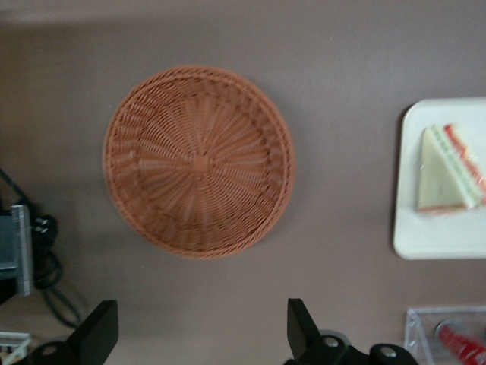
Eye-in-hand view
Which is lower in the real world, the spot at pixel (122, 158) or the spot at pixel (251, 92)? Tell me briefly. The one that's lower is the spot at pixel (122, 158).
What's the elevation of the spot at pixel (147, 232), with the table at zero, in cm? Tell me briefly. The spot at pixel (147, 232) is 5.3 cm above the table.
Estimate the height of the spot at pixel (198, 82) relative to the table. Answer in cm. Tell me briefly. The spot at pixel (198, 82) is 4.5 cm above the table.
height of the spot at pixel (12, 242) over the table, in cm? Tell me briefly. The spot at pixel (12, 242) is 6.9 cm above the table.
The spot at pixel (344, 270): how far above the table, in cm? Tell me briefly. The spot at pixel (344, 270) is 0.0 cm above the table.
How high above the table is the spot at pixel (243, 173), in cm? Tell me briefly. Measured up from the table, the spot at pixel (243, 173) is at 1.5 cm.
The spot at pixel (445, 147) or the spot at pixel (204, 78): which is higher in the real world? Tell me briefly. The one that's higher is the spot at pixel (204, 78).
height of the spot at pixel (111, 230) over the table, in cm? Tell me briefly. Relative to the table, the height of the spot at pixel (111, 230) is 0.0 cm.
